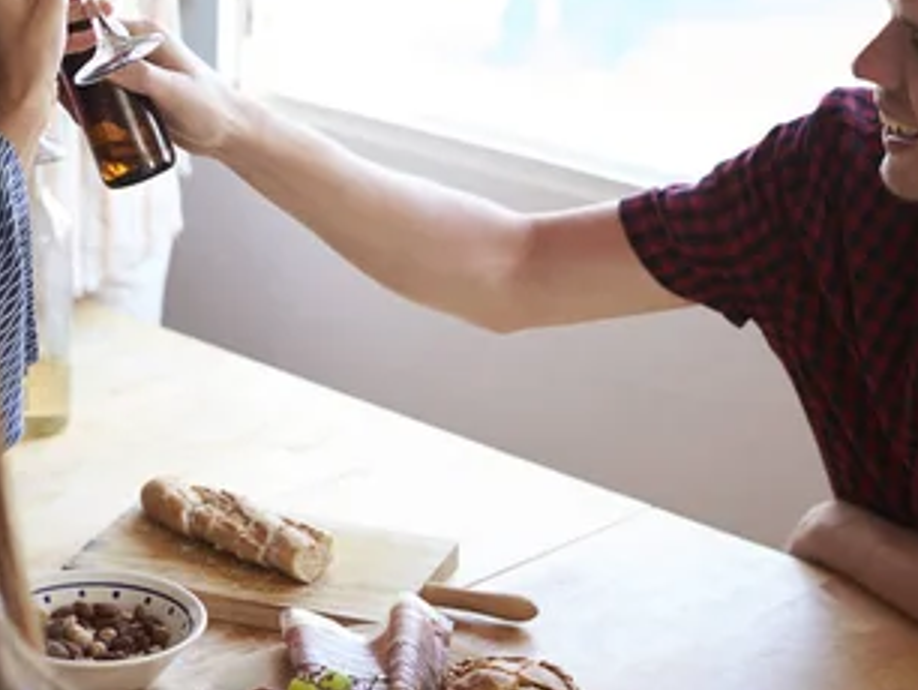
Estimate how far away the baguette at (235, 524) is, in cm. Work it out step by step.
Edges: (141, 488), (330, 564)
Physical size ~ 15.1 cm
Size in pixels = sqrt((330 - 141)**2 + (564 - 488)**2) = 204 px
Focal length ~ 2200 px
Distance = focal length * physical size / size in pixels = 2200 * 15.1 / 204 = 162.8 cm
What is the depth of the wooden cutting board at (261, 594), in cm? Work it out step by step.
Edges: (72, 557), (448, 582)
Physical size ~ 27.9 cm
Size in pixels = sqrt((448 - 72)**2 + (582 - 557)**2) = 377 px
Distance = focal length * physical size / size in pixels = 2200 * 27.9 / 377 = 162.8 cm
